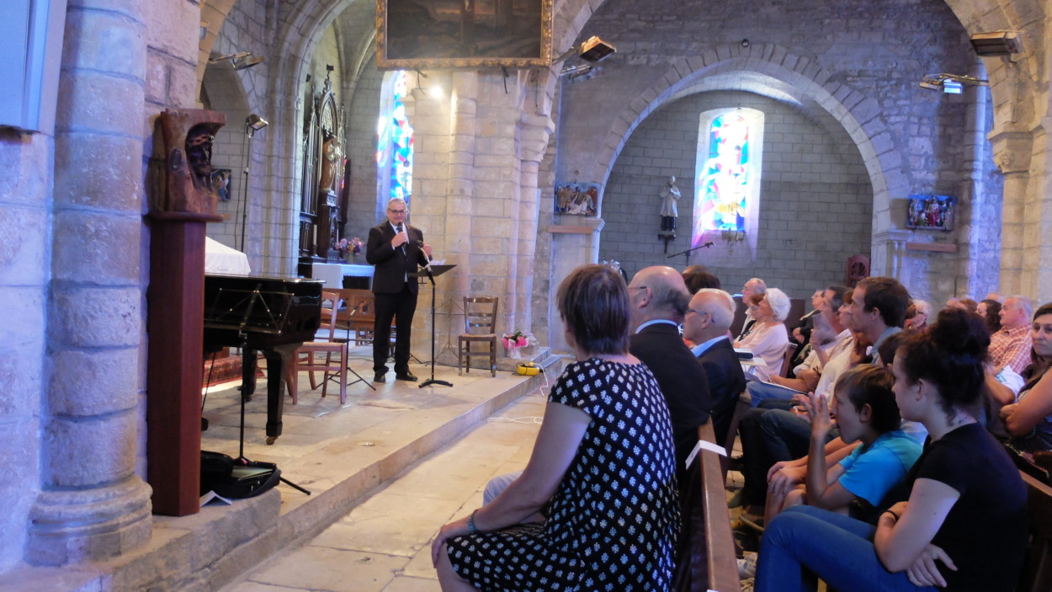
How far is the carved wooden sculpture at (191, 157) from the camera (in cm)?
229.9
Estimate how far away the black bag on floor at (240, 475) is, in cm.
269.9
